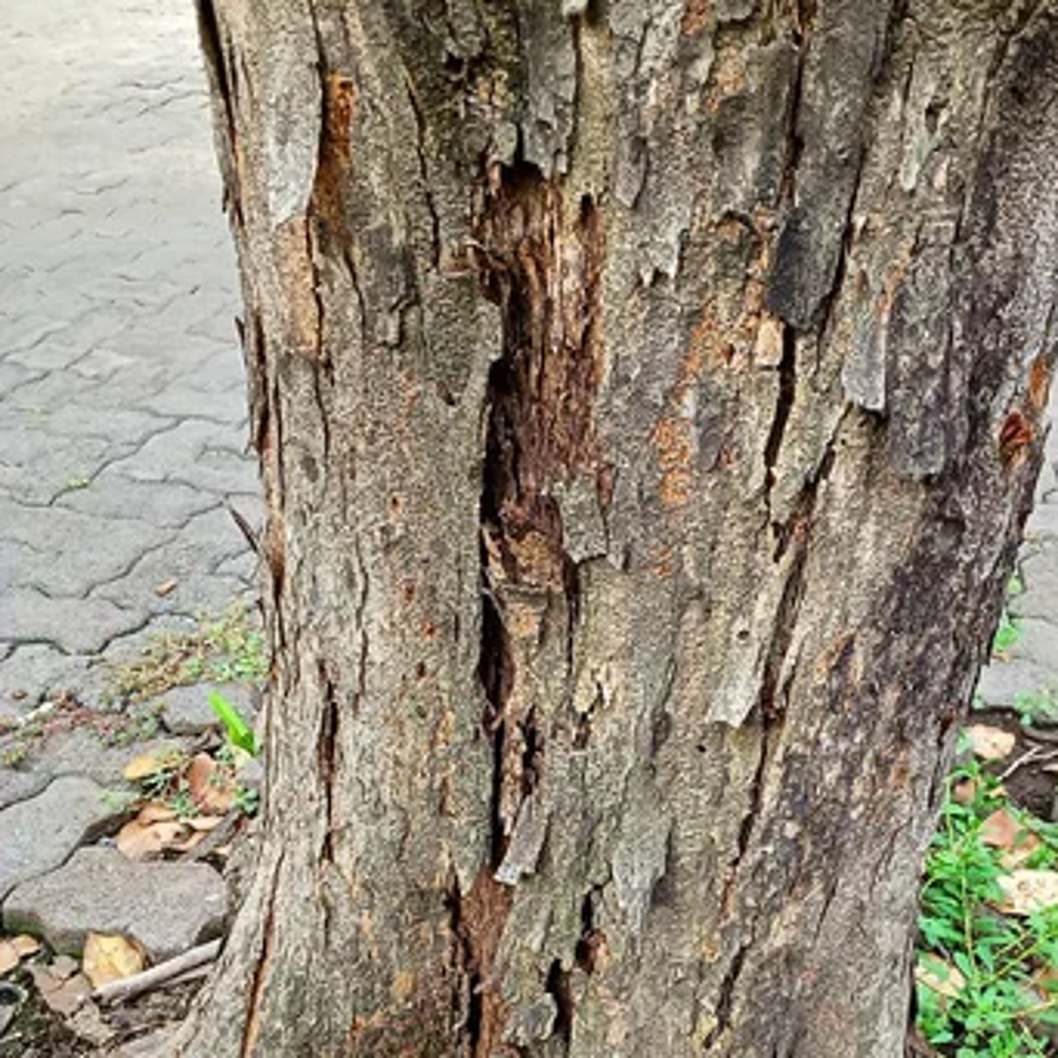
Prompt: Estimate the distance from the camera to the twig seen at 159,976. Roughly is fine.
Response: 4 ft

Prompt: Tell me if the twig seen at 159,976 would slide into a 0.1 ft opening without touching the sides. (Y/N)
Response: Y

